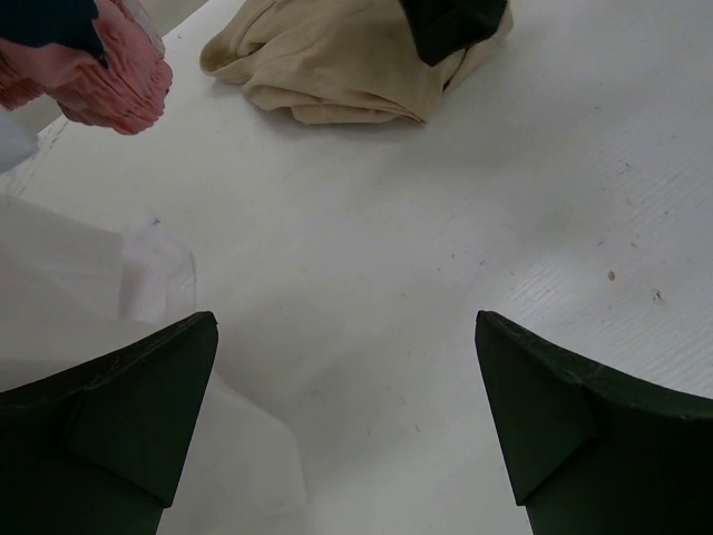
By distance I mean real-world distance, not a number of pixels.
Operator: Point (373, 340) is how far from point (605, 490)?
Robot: Roughly 22.8 centimetres
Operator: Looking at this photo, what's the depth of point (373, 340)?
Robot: Roughly 29.8 centimetres
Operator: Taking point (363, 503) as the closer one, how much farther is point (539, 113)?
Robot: Roughly 5.5 centimetres
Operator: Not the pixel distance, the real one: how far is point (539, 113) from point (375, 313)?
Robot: Roughly 19.1 centimetres
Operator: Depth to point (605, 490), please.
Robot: Roughly 7.2 centimetres
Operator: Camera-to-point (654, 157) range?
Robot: Roughly 28.5 centimetres
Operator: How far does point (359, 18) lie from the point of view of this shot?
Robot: Roughly 33.5 centimetres
